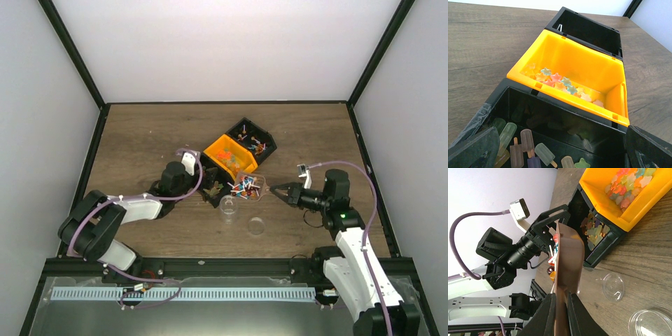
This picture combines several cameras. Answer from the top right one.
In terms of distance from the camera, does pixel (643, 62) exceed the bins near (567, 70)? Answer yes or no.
yes
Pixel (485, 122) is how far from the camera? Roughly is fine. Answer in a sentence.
The camera sees pixel (485, 122) at a depth of 11 centimeters.
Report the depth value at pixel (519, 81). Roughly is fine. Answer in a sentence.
The estimated depth of pixel (519, 81) from the camera is 14 centimeters.
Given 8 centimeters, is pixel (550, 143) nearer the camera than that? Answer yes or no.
no
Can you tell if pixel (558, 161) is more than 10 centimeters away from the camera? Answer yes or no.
yes
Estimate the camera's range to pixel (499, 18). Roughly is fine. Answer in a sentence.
Along the camera's viewing axis, pixel (499, 18) is 34 centimeters out.
